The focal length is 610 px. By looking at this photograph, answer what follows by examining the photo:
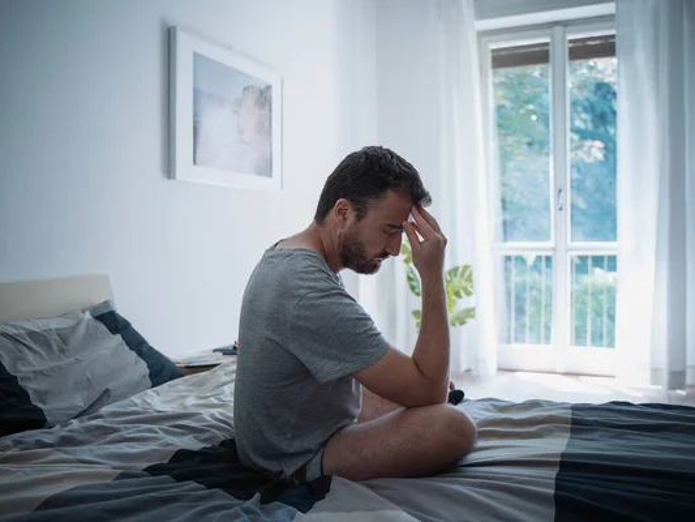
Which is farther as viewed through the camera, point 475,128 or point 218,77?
point 475,128

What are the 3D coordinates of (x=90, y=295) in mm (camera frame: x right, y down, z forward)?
(-877, 118, 2071)

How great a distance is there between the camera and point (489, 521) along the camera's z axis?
949 millimetres

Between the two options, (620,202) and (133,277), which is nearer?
(133,277)

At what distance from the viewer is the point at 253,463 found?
48.2 inches

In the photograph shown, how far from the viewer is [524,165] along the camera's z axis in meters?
4.38

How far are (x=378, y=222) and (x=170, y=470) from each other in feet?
2.21

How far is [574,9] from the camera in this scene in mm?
4089

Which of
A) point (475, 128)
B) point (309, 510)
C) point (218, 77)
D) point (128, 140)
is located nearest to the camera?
point (309, 510)

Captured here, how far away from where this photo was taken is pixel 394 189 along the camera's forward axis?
137 cm

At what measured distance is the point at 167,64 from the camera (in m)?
2.52

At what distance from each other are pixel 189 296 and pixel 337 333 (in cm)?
167

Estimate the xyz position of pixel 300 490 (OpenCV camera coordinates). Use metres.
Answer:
(-0.09, 0.42, 1.13)

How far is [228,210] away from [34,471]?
1903mm

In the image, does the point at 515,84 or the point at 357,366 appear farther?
the point at 515,84

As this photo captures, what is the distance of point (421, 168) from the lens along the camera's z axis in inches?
173

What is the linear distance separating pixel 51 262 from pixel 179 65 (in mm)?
1018

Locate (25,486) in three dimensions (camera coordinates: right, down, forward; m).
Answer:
(-0.56, 0.39, 1.05)

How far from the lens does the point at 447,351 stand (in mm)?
1237

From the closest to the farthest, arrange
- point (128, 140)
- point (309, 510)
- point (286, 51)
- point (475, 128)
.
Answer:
point (309, 510) < point (128, 140) < point (286, 51) < point (475, 128)

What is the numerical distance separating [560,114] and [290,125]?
1969 mm

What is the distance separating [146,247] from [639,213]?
3032 millimetres

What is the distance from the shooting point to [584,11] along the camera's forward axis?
161 inches
